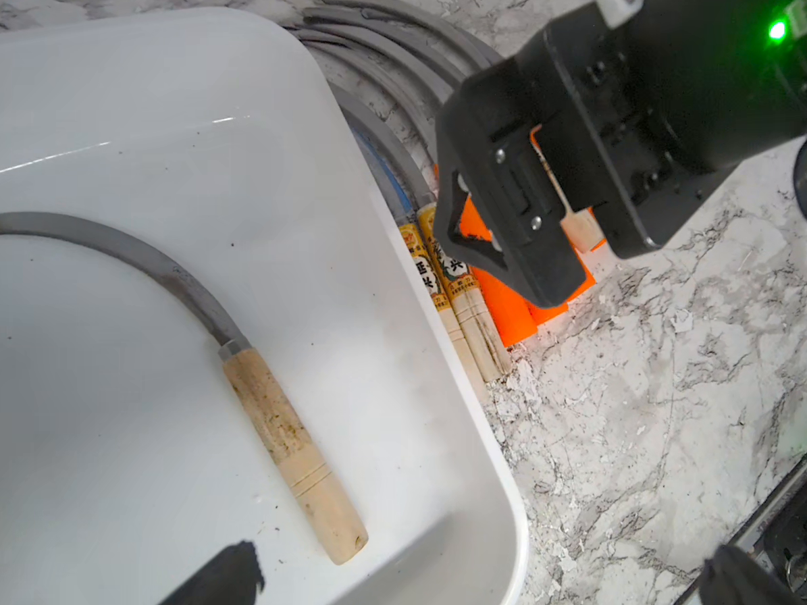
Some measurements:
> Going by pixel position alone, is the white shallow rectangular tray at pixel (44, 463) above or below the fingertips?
above
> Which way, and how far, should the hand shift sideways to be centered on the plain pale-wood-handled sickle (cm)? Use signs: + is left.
10
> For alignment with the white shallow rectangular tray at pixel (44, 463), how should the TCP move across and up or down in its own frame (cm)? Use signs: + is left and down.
(23, 9)
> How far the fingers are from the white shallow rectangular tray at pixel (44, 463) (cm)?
27
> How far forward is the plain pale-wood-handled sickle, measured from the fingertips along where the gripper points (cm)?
13
